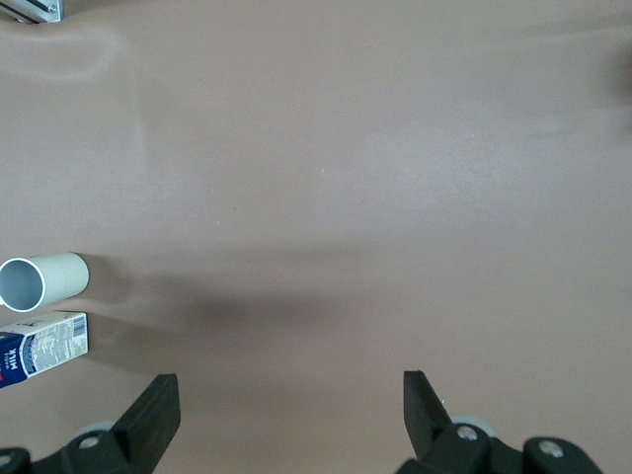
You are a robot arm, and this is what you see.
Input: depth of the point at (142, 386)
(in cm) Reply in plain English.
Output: From the lens, the point at (142, 386) is about 65.9 cm away.
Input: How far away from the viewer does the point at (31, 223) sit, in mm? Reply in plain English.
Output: The point at (31, 223) is at a depth of 663 mm.
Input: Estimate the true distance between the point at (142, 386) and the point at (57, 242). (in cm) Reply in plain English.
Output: The 3D distance between the point at (142, 386) and the point at (57, 242) comes to 29.1 cm.
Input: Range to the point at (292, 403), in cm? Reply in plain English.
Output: The point at (292, 403) has a depth from the camera of 61.7 cm.
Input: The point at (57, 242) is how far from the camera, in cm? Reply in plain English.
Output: Looking through the camera, the point at (57, 242) is about 65.9 cm away.
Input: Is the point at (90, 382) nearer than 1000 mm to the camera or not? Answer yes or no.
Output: yes
